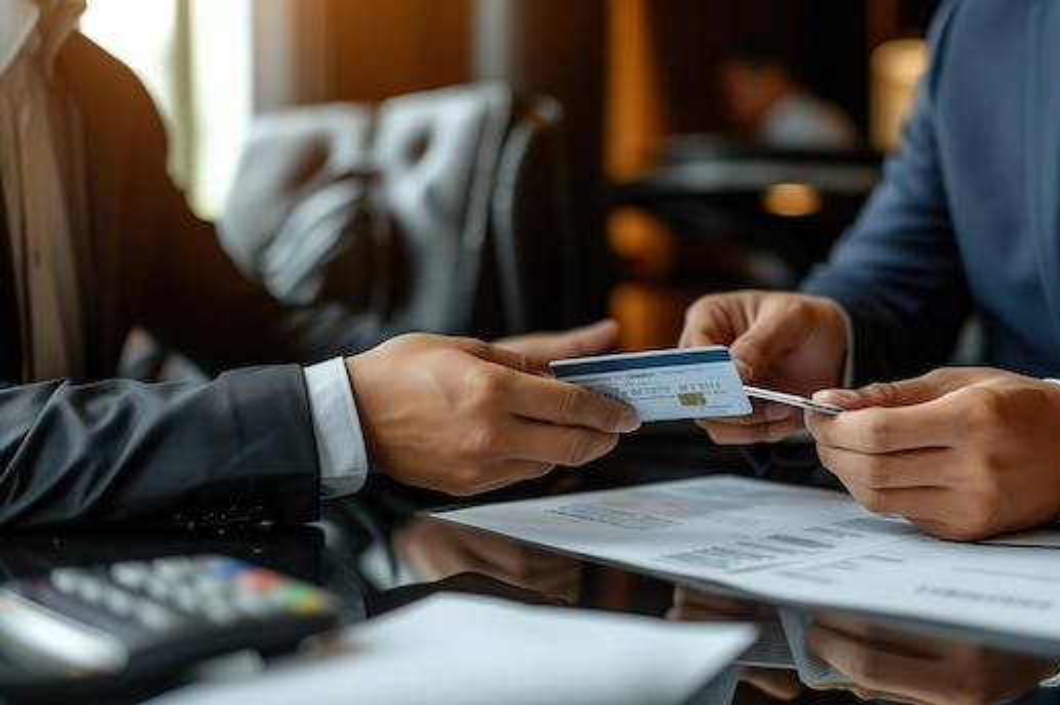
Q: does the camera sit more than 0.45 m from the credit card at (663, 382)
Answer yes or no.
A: yes
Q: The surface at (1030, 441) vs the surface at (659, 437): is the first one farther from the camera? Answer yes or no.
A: no
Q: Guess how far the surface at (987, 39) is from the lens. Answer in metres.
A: ~1.125 m
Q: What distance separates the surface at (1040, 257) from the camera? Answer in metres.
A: ~1.042 m
